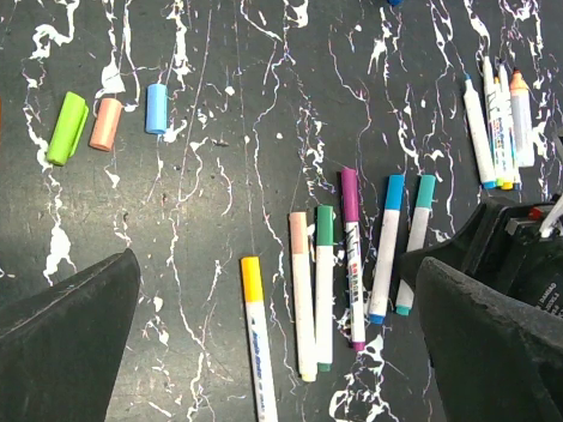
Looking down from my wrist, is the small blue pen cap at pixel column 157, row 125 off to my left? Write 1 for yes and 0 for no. 1
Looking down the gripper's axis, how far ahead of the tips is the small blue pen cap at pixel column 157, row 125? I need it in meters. 0.150 m
